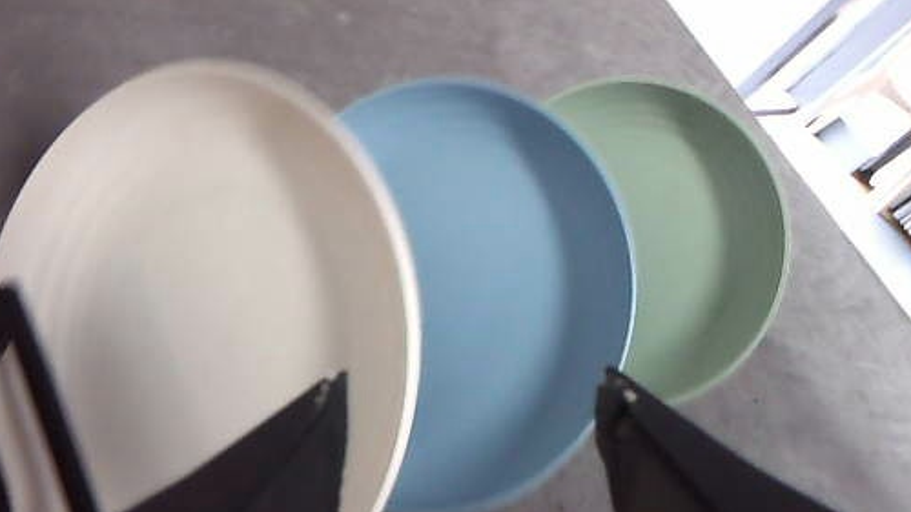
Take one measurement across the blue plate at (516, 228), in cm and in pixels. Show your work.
Physical size ≈ 18.7 cm
Opposite edges: (474, 82), (523, 493)
Size in pixels = √((523 − 474)² + (493 − 82)²) = 414 px
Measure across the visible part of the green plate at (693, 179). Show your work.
Physical size ≈ 17.7 cm
Opposite edges: (645, 80), (730, 373)
Size in pixels = √((730 − 645)² + (373 − 80)²) = 305 px
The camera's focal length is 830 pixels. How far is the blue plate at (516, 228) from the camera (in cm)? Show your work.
Depth = focal length × physical size ÷ size in pixels = 830 × 18.7 ÷ 414 = 37.5 cm
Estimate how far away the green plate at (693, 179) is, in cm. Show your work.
Depth = focal length × physical size ÷ size in pixels = 830 × 17.7 ÷ 305 = 48.2 cm
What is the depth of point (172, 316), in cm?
32.6
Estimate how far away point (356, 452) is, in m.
0.260
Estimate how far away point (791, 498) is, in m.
0.090
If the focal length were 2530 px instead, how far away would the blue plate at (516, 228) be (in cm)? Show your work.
Depth = focal length × physical size ÷ size in pixels = 2530 × 18.7 ÷ 414 = 114.3 cm
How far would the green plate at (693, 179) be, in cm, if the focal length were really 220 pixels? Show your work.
Depth = focal length × physical size ÷ size in pixels = 220 × 17.7 ÷ 305 = 12.8 cm
